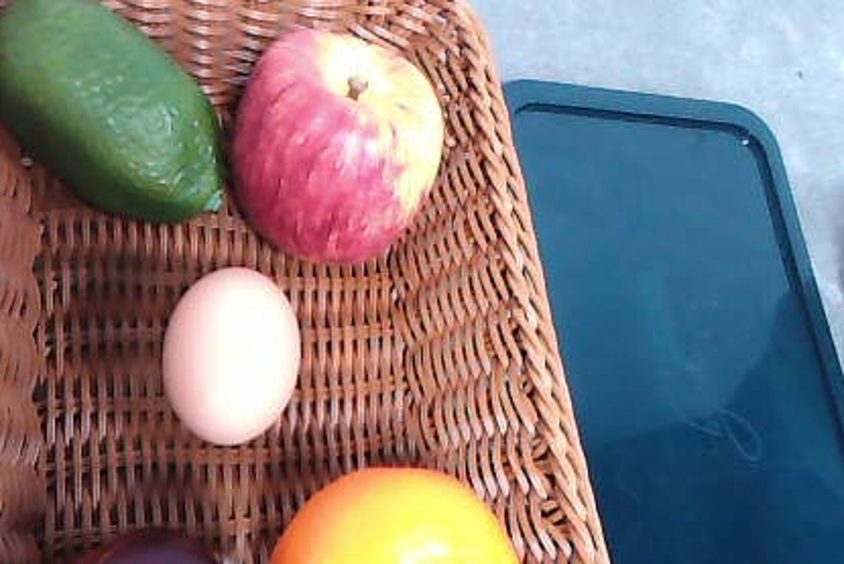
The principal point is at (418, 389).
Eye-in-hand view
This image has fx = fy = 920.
Q: Using a camera-centered coordinate system with x right, y down, z forward, where is the tan egg, in centimeters?
A: (-5.8, -1.2, 28.6)
Q: Where in 3D space is the red apple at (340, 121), relative to the camera? Use the camera axes x right, y down, z forward and give the answer in centimeters.
A: (-2.5, -8.4, 29.0)
